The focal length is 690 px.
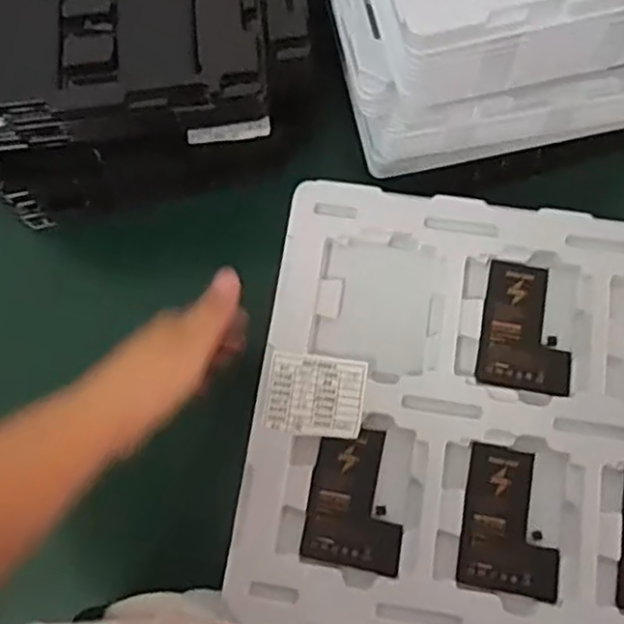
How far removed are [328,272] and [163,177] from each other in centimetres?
17.2

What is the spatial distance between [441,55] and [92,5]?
0.23 m

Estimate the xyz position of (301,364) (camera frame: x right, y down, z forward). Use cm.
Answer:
(-0.6, 3.3, 42.8)

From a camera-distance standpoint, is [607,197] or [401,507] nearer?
[401,507]

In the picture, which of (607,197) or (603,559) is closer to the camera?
(603,559)

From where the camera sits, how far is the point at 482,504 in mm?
408

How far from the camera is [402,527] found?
0.41m

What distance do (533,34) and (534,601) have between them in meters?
0.32

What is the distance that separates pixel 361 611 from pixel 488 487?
0.10 meters

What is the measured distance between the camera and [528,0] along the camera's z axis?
0.36 m

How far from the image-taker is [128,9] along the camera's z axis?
1.481ft

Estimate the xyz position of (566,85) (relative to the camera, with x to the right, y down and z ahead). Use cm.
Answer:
(17.4, -15.5, 45.9)

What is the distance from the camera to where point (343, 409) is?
420mm

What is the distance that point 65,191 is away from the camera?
54.2cm

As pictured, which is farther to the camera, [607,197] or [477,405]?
[607,197]

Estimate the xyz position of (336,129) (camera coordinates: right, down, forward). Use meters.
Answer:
(0.021, -0.153, 0.574)

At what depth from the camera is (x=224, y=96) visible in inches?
17.03

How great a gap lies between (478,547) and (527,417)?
82 millimetres

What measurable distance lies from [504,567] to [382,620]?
77 mm

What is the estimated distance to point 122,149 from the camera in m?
0.50

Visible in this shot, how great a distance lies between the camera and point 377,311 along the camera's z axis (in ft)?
1.49
